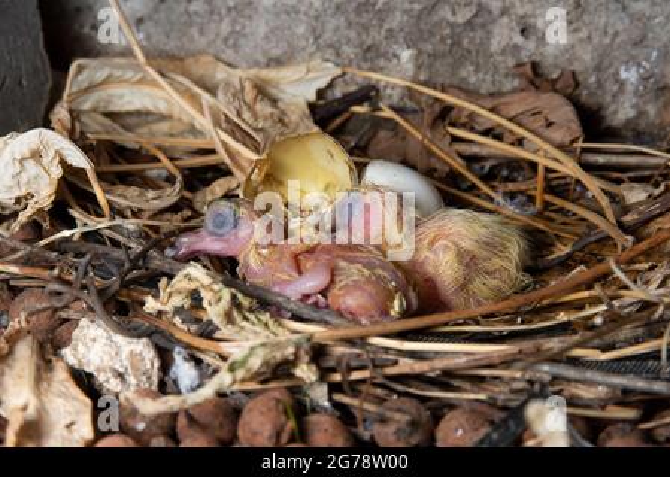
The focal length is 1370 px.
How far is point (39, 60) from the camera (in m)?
0.57
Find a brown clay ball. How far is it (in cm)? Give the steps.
Location: (267, 419)
Edge pixels: (246, 444), (288, 392)
Size in pixels = √((288 - 246)² + (444 - 392)²) = 67 px
True size ≈ 2.0 cm
Depth = focal length · true size / size in pixels = 1370 · 2.0 / 67 = 40.9 cm
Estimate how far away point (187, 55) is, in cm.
59.9
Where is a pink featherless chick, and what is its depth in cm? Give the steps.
Location: (303, 266)
Edge pixels: (187, 233), (414, 304)
Size in pixels = √((414 - 187)² + (304 - 233)²) = 238 px
True size ≈ 8.2 cm
Depth = focal length · true size / size in pixels = 1370 · 8.2 / 238 = 47.2 cm
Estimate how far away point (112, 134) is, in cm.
58.4
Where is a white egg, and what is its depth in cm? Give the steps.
Location: (405, 185)
Edge pixels: (367, 166), (443, 204)
Size in pixels = √((443 - 367)² + (204 - 166)²) = 85 px
True size ≈ 3.3 cm
Depth = focal length · true size / size in pixels = 1370 · 3.3 / 85 = 53.2 cm
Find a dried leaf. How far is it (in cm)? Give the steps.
Location: (199, 85)
Edge pixels: (64, 97), (312, 97)
Size in pixels = 312 - 64 = 248 px
True size ≈ 10.7 cm
Depth = focal length · true size / size in pixels = 1370 · 10.7 / 248 = 59.1 cm
